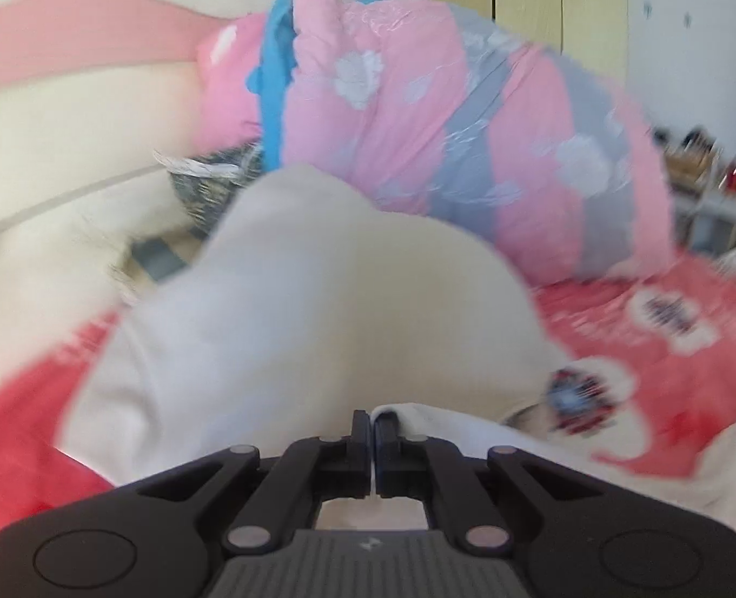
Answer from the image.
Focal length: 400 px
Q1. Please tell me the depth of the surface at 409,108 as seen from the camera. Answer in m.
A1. Roughly 0.515 m from the viewpoint.

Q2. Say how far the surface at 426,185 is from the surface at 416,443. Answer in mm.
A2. Roughly 495 mm in a straight line.

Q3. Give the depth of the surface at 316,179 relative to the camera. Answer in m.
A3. It's 0.400 m away.

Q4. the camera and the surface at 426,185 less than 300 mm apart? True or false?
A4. false

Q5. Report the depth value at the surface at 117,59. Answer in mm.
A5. 471 mm from the camera.

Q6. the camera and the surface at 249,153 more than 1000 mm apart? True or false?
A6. false

